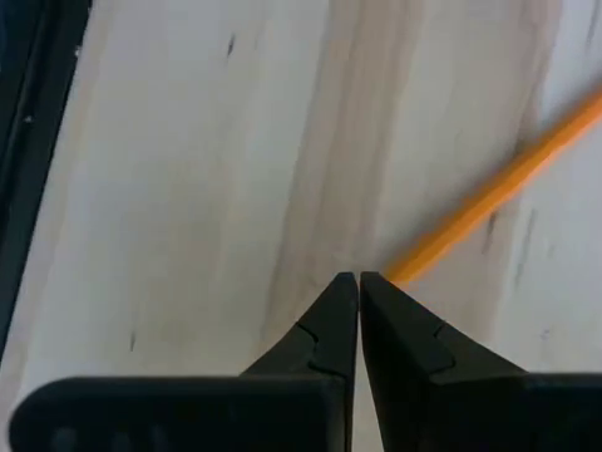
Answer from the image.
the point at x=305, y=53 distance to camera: 12.1 cm
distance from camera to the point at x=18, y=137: 12.0 cm
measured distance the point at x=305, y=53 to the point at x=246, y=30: 1.8 cm
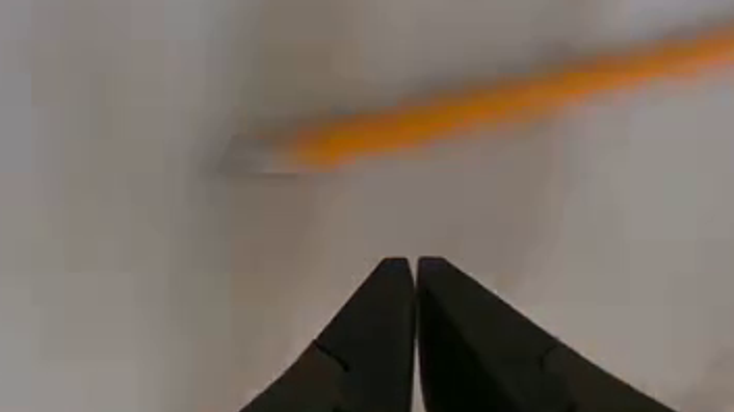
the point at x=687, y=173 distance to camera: 13.6 cm
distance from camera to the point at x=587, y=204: 13.6 cm
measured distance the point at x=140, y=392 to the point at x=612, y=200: 10.3 cm
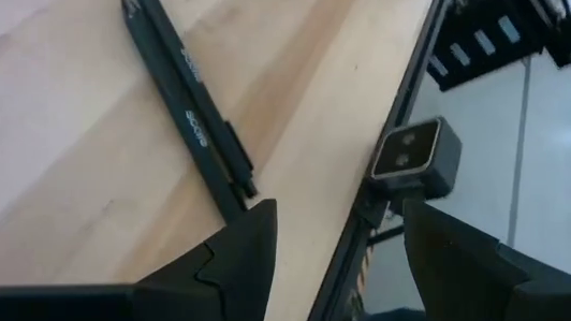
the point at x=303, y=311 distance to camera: 18.7 cm
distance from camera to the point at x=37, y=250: 13.4 cm
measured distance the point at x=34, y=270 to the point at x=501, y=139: 242.5 cm
